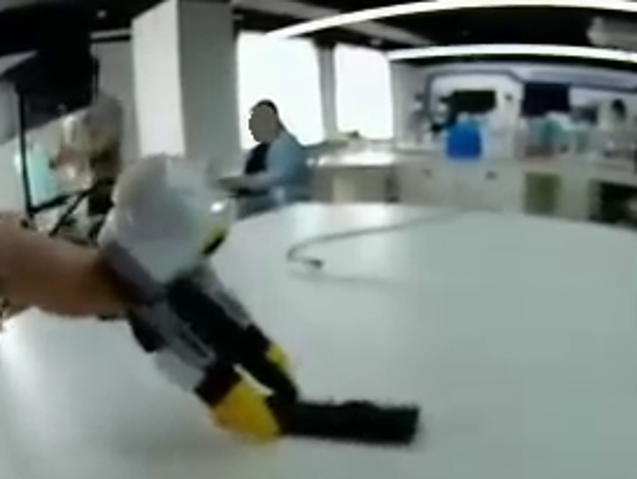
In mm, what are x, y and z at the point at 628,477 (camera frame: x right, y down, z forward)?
(190, 137, 232)

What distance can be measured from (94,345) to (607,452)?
22.04 inches

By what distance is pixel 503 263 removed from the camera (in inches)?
27.48

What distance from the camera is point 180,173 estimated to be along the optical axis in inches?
12.21

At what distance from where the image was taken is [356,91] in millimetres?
6145

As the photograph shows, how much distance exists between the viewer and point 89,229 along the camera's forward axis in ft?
7.644

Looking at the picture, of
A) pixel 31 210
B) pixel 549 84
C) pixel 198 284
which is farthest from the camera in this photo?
pixel 549 84

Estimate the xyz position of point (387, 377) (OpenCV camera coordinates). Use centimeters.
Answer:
(5.6, 11.4, 39.2)

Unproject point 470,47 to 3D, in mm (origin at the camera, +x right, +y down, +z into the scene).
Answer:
(1696, -2508, 5663)

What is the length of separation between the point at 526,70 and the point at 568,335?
5.802 meters

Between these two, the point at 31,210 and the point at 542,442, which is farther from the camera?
the point at 31,210

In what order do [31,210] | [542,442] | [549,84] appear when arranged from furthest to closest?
[549,84]
[31,210]
[542,442]

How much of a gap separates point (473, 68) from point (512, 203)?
3.737 metres

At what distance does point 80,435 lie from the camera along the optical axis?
0.363 meters

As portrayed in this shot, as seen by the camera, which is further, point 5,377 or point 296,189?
point 296,189

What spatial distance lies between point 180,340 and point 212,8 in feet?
14.458

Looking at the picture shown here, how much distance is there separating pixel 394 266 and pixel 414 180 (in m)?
2.335

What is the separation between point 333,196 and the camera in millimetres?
3499

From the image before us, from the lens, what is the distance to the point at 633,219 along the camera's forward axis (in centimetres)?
425.3

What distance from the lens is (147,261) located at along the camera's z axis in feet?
0.980

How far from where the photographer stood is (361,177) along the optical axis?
3.395m

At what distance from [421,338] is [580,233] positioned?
61.7 centimetres

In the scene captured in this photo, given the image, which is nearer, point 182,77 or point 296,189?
point 296,189
